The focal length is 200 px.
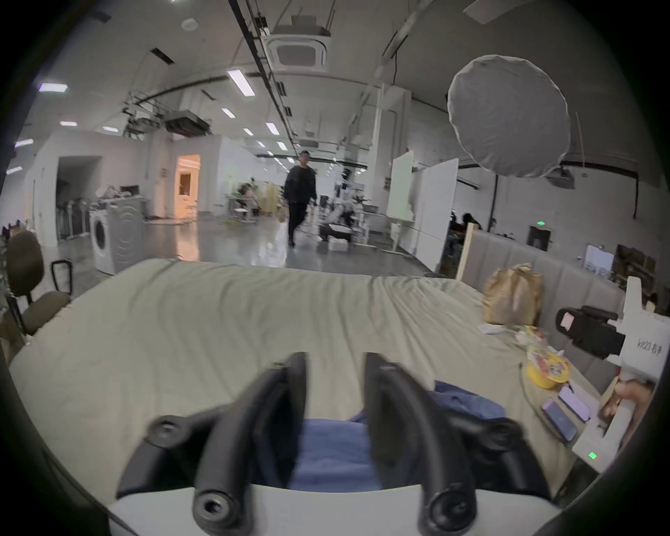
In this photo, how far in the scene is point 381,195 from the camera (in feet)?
17.830

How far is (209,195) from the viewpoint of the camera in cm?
543.2

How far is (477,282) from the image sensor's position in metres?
0.990

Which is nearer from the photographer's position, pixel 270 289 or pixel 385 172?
pixel 270 289

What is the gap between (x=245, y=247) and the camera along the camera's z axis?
10.333 ft

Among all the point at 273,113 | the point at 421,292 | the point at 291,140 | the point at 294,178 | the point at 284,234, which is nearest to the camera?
the point at 421,292

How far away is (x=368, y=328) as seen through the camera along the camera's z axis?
572 millimetres

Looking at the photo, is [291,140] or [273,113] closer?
[273,113]

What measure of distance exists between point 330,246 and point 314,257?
1.642ft

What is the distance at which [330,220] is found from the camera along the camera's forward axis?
4.025 m

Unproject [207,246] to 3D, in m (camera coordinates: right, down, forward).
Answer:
(-2.230, -0.385, 3.003)

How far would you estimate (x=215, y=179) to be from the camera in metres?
5.289

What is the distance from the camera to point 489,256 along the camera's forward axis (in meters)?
0.900

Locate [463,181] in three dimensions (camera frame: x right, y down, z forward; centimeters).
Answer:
(563.3, -381.9, 701.6)

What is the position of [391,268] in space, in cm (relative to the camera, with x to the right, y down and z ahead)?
(84.4, -0.1, 293.2)

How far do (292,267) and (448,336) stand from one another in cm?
220.3

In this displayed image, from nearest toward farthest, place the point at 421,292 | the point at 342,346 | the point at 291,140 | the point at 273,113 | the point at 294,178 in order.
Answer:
the point at 342,346 → the point at 421,292 → the point at 294,178 → the point at 273,113 → the point at 291,140

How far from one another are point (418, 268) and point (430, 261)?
0.270 meters

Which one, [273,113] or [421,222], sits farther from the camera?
[273,113]

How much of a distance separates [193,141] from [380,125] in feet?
20.256

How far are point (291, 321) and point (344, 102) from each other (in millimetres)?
7208

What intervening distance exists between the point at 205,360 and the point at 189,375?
2.10 inches

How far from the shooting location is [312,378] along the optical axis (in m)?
0.371
